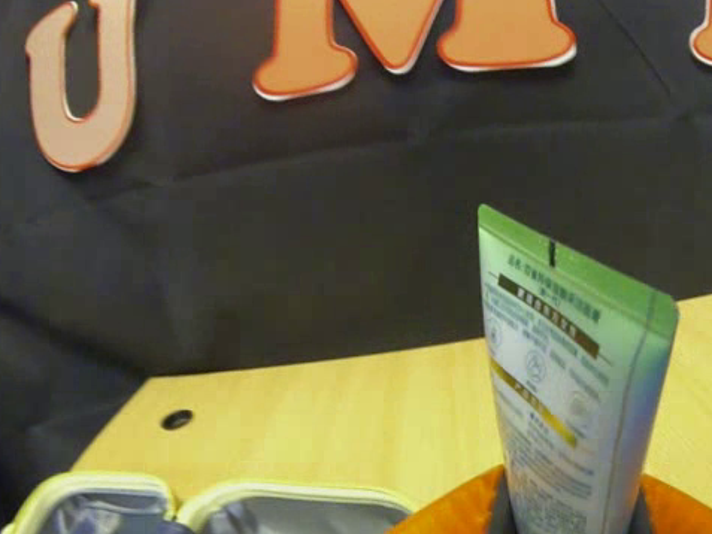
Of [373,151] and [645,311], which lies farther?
[373,151]

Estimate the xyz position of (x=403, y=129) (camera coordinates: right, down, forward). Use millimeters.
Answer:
(47, -183, 542)

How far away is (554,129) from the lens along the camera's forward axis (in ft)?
1.68

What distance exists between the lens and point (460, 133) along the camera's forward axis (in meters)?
0.53

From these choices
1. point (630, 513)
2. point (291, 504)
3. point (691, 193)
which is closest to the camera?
point (630, 513)

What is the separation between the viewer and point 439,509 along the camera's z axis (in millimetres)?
116

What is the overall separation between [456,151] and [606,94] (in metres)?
0.20

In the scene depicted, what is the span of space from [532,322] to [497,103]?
1.648ft

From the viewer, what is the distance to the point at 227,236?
63.3 cm

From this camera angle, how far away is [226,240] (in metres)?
0.64

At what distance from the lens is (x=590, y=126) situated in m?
0.50

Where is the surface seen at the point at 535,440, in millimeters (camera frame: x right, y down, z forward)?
(35, 43, 90)

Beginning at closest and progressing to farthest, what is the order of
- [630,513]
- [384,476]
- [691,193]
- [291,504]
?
[630,513], [291,504], [384,476], [691,193]

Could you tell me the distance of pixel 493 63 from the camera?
0.49 meters

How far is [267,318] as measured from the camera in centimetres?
67.7

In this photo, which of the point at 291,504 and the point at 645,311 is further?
the point at 291,504

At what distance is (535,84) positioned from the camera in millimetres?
493

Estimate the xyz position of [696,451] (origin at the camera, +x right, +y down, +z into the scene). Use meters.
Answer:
(0.276, 0.193, 0.305)

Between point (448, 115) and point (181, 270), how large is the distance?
0.44 meters

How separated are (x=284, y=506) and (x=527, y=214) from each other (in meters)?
0.47

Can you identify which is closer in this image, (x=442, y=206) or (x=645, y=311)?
(x=645, y=311)

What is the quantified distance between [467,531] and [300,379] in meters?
0.58

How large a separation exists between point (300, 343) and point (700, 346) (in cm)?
54.4
